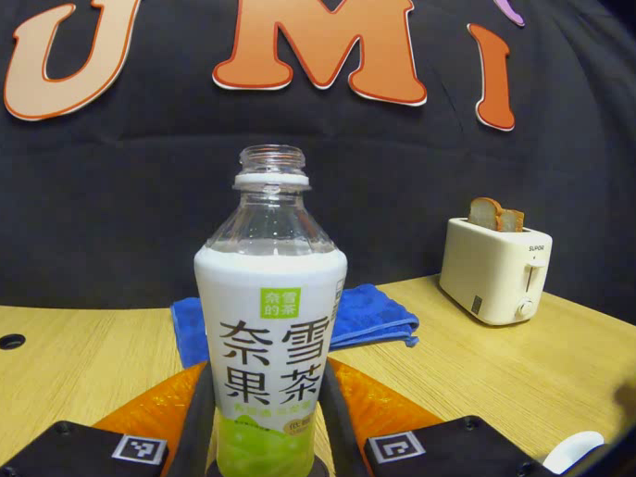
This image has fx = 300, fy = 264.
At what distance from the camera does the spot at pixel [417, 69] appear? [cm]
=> 45.4 cm
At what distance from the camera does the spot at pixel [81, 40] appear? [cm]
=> 25.2 cm
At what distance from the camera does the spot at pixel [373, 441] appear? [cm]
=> 6.7 cm
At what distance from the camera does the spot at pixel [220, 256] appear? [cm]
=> 9.0 cm
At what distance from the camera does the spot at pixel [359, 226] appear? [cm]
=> 54.4 cm
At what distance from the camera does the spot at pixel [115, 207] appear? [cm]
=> 38.0 cm
